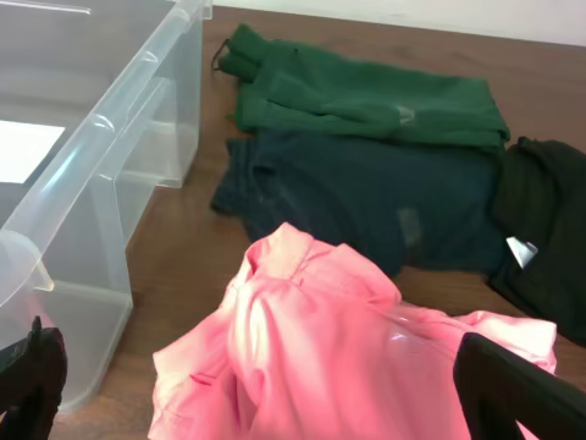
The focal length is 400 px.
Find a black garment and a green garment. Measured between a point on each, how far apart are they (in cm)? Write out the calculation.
Black garment: at (573, 203), depth: about 26.6 cm
Green garment: at (313, 91), depth: about 33.6 cm
Difference in the image plane: about 19.4 cm
Depth difference = 33.6 - 26.6 = 7.0 cm
Total distance = sqrt(difference in the image plane^2 + depth difference^2) = sqrt(19.4^2 + 7.0^2) = 20.6 cm
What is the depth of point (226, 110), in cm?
38.1
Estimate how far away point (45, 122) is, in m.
0.350
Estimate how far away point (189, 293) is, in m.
0.248
